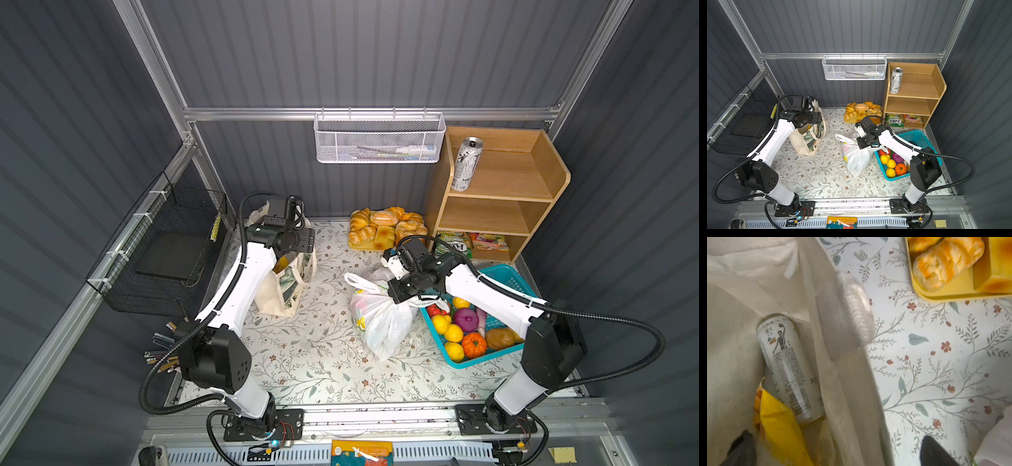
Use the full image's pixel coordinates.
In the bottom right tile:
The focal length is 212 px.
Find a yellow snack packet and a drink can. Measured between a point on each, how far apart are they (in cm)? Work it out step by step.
Yellow snack packet: at (786, 436), depth ≈ 21.6 cm
Drink can: at (788, 367), depth ≈ 28.8 cm
Offset across the image ≈ 5.4 cm
Depth offset = 28.8 - 21.6 = 7.2 cm
Total distance = √(offset across the image² + depth offset²) = √(5.4² + 7.2²) = 9.0 cm
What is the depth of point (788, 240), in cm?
12.9
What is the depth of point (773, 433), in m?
0.217
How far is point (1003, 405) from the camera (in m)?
0.311
